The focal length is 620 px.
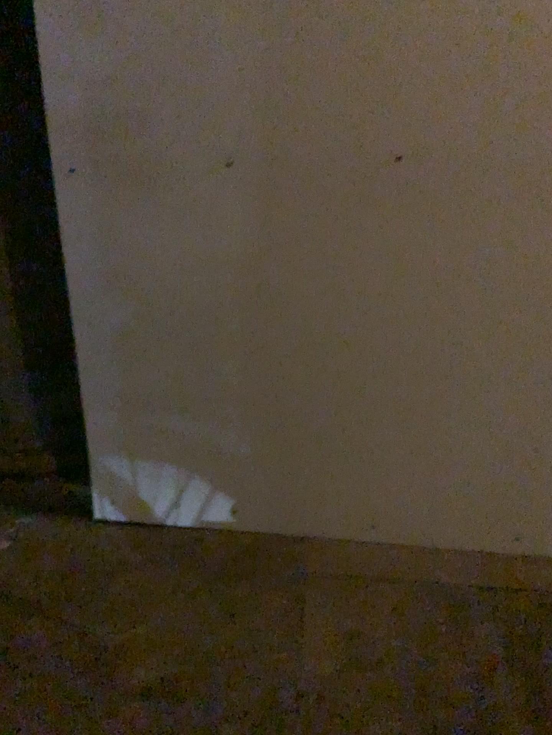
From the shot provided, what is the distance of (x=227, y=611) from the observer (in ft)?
5.23

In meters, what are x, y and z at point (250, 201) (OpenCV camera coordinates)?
(-0.06, -0.39, 1.53)

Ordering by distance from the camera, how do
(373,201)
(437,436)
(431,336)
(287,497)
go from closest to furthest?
(373,201), (431,336), (437,436), (287,497)

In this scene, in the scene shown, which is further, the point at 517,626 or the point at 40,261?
the point at 40,261

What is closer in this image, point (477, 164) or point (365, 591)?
point (477, 164)

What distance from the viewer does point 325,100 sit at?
1.42 m

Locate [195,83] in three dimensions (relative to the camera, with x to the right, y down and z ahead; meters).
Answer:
(-0.18, -0.64, 1.43)

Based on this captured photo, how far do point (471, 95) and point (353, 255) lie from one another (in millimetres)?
447

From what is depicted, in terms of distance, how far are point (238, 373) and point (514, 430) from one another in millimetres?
777

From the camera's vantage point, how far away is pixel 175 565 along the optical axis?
1752mm

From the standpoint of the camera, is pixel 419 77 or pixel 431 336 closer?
pixel 419 77

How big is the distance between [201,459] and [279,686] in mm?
672

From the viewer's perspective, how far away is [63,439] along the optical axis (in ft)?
6.54

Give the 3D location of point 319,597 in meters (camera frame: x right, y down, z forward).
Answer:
(0.12, 0.63, 1.64)

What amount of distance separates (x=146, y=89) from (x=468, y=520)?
57.4 inches

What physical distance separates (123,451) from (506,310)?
1164mm

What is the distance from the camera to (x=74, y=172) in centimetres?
155

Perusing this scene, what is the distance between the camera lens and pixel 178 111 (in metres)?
1.46

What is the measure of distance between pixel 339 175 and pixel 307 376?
1.77 feet

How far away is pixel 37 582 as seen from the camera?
170 cm

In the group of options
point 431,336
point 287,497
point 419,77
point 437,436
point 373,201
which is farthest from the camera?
point 287,497

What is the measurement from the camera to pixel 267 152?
1479mm

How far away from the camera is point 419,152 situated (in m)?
1.45
